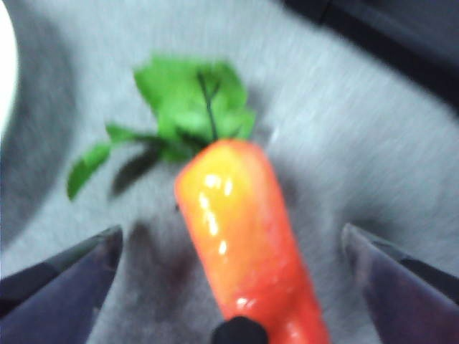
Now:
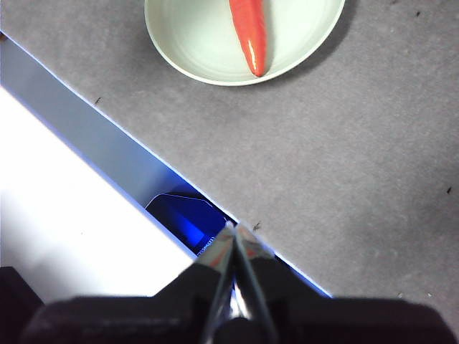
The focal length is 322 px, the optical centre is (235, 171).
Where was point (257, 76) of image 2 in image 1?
out of view
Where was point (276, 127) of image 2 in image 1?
out of view
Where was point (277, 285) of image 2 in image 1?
on the gripper
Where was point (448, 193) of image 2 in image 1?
out of view
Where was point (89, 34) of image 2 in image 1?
out of view
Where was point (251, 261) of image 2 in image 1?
on the gripper
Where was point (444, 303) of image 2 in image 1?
out of view
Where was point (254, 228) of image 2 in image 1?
out of view
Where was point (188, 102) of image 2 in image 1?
out of view
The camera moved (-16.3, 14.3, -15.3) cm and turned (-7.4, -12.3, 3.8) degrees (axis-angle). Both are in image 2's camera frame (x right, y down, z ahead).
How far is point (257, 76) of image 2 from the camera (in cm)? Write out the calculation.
Match in image 1: out of view, so can't triangulate
Estimated depth ≈ 30.7 cm
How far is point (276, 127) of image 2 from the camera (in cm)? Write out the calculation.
Match in image 1: out of view, so can't triangulate
Estimated depth ≈ 30.8 cm
